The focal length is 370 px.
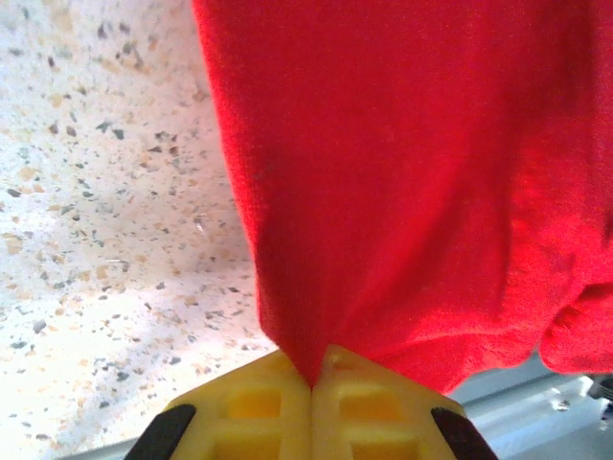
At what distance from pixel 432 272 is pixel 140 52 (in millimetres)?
115

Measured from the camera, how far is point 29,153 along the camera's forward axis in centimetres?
8.4

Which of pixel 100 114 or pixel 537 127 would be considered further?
pixel 537 127

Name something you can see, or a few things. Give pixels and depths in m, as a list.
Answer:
- red cloth (402, 192): 0.120 m

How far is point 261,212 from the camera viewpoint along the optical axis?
10.3 cm

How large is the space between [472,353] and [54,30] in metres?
0.187

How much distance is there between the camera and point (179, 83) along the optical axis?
0.292 ft

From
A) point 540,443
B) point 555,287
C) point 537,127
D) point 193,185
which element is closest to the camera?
point 193,185

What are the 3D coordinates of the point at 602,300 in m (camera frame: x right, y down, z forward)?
(0.140, 0.033, 0.174)

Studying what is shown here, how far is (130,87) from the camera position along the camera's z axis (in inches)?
3.37

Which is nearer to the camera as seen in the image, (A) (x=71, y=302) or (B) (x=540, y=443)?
(A) (x=71, y=302)

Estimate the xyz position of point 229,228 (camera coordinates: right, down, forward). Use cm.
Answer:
(-2.3, 0.0, 11.2)

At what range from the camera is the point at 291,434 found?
0.183 feet

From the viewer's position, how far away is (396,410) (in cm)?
6.7

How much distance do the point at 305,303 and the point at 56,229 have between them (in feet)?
0.216

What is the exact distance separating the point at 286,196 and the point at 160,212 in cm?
3.5

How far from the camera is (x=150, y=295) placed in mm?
112

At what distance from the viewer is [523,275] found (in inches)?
5.91
